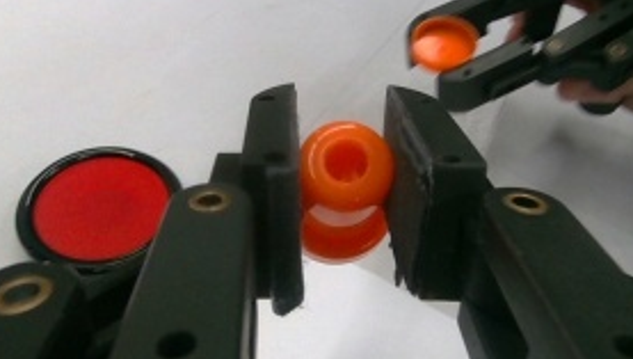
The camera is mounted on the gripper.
Q: depth of the spot at 490,1
Use a full sentence.
A: The camera is separated from the spot at 490,1 by 221 millimeters.
Q: The spot at 499,195: less than 50 millimeters from camera? Yes or no?
A: no
Q: What's the distance from my viewpoint to the spot at 71,245? Use a full sentence.
A: The distance from the camera to the spot at 71,245 is 196 millimeters.
